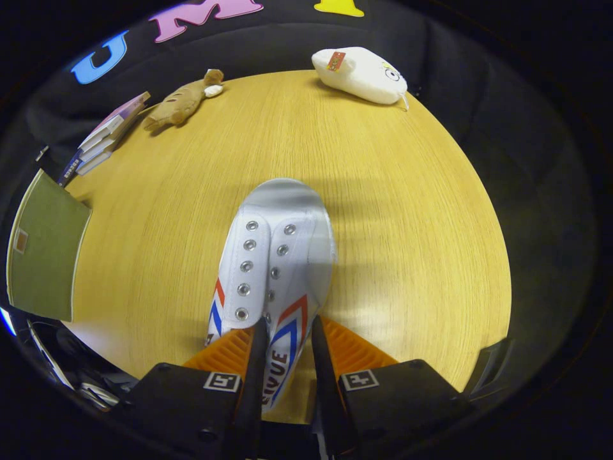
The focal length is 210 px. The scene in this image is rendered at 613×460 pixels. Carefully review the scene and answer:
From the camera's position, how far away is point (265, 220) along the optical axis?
15.3 cm

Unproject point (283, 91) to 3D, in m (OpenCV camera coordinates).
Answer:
(-0.041, -0.343, 0.356)

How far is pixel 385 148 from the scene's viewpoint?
242mm

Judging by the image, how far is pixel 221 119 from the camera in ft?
1.030

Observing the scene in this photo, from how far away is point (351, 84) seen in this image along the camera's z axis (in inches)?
10.09

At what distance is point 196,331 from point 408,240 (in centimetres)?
22.7

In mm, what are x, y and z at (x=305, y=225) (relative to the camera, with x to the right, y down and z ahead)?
(-1, -4, 150)

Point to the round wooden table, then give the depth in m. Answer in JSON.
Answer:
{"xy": [400, 210], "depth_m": 0.198}

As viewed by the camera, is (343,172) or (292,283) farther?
(343,172)

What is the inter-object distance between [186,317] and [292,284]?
128mm

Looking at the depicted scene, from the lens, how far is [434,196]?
0.666 ft

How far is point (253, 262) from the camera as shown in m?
0.138

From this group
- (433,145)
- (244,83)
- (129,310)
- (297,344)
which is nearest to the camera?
(297,344)

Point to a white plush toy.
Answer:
(362,75)

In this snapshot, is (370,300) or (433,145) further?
(433,145)

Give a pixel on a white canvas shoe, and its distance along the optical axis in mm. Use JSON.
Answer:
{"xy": [274, 261], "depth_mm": 139}

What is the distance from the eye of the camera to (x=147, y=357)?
14.1 centimetres

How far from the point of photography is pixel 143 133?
1.186 feet

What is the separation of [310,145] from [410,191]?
13.9 centimetres

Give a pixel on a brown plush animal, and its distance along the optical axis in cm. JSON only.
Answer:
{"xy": [183, 101], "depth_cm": 30.5}

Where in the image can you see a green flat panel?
[45, 249]

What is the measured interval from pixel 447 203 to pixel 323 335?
8.01 inches
